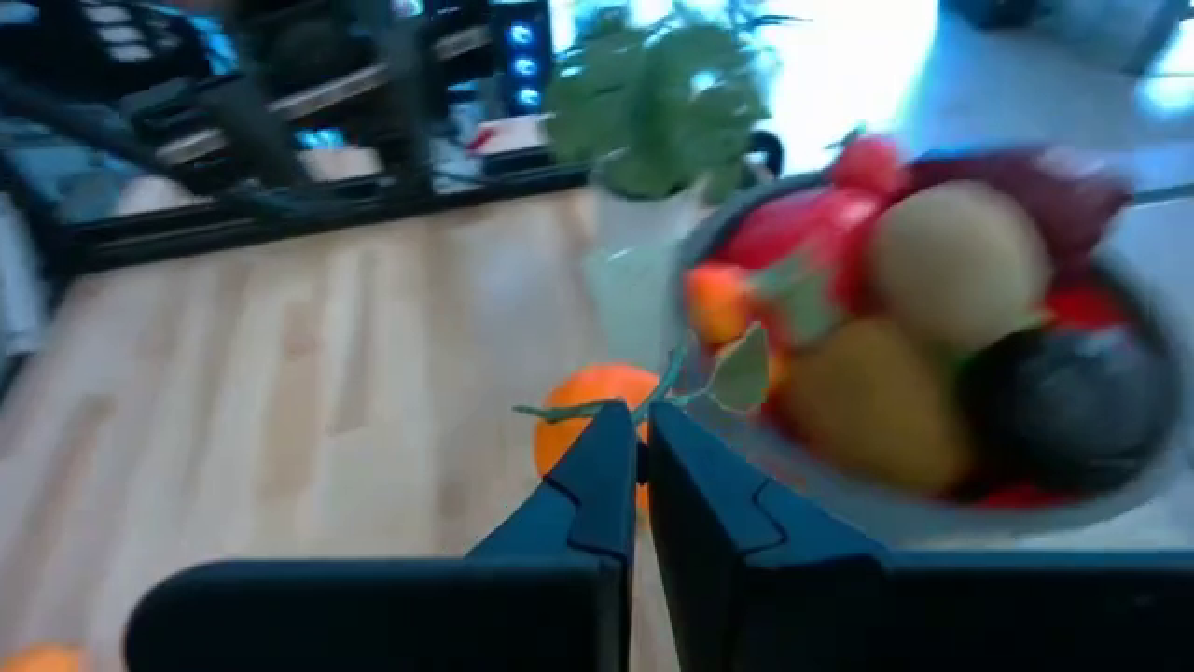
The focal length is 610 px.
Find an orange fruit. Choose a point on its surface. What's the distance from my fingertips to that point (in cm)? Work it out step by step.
Where the fingertips would meet: at (652, 436), depth ≈ 10.9 cm
Orange fruit: at (719, 295), depth ≈ 25.5 cm
Ahead = object depth - fingertip depth = 25.5 - 10.9 = 14.6 cm
Right of the fingertips ≈ 4.2 cm
Down from the fingertips ≈ -3.4 cm
Distance = sqrt(ahead^2 + right^2 + down^2) = sqrt(14.6^2 + 4.2^2 + (-3.4)^2) = 15.6 cm
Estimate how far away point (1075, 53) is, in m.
2.747
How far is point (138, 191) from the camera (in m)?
0.726
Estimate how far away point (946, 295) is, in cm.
20.6
